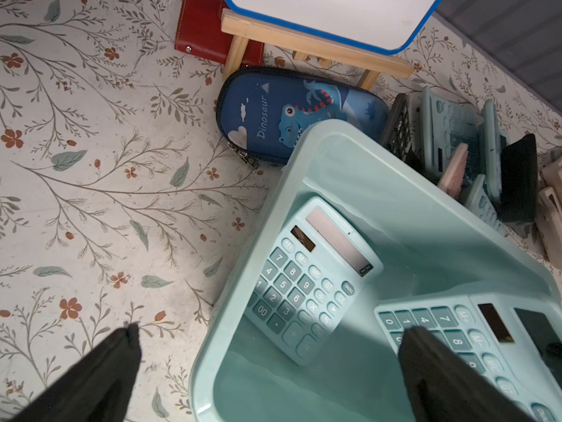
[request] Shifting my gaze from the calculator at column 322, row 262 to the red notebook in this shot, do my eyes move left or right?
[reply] left
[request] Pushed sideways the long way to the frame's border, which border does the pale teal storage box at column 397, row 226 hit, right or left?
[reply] left
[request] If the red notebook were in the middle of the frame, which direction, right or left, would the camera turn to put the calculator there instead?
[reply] right
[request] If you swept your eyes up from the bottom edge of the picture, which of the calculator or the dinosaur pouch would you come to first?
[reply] the calculator
